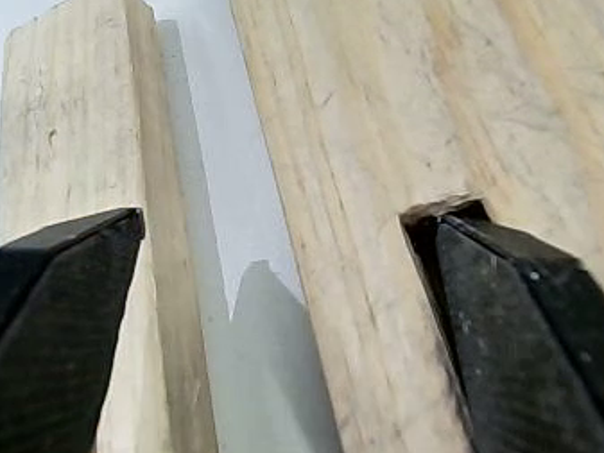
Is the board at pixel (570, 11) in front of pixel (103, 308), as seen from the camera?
nope
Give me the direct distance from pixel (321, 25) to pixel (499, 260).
2.9 inches
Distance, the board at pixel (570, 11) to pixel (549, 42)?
0.3 inches
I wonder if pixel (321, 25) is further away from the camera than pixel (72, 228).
yep
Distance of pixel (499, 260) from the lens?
2.9 inches
